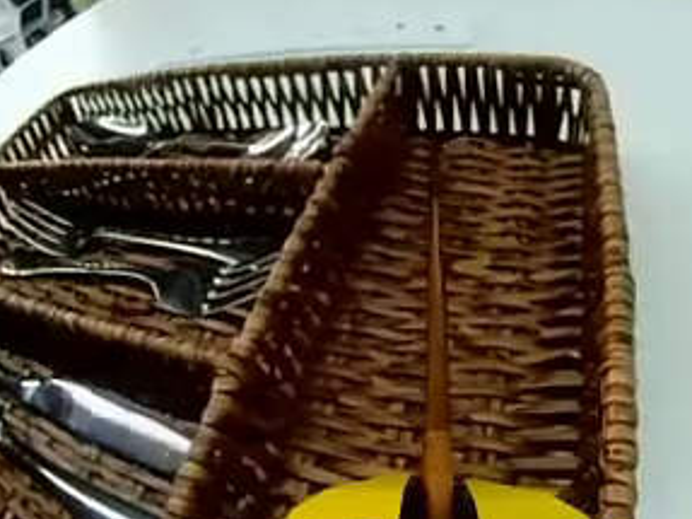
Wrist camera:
Please verify whether the lens is less than 9 inches from the spot at pixel (x=478, y=302). (Y/N)
=> Y
Has the spot at pixel (x=83, y=510) got more than 4.3 inches of space between it and the camera? (Y/N)
=> Y
Let me check the distance from the spot at pixel (x=666, y=107) to the spot at pixel (x=47, y=114). (in inches) No need to be exact.
=> 16 inches
